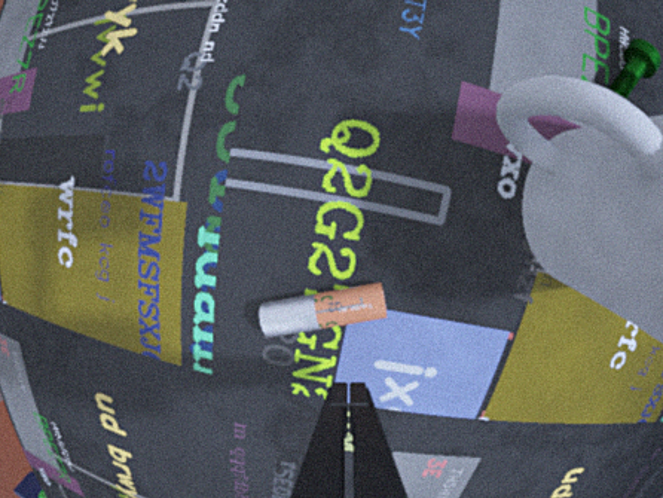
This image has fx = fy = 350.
To line the gripper up with the bolt, it should move 5 in right and 6 in up.
Pixel <167, 469> lies at roughly 7 in from the camera.
The lateral and vertical move bringing the gripper in line with the mug is 3 in right and 3 in up.
In the gripper's frame, pixel <188, 106> sits relative to its pointing line, up or down, at 5 in up.
The side offset from the fingertips to pixel <188, 106> works out to 3 in left.
Measured sideways from the fingers, the position of pixel <167, 469> is 5 in left.
Seen from the hand camera, aiming at the battery calls for a shift up.
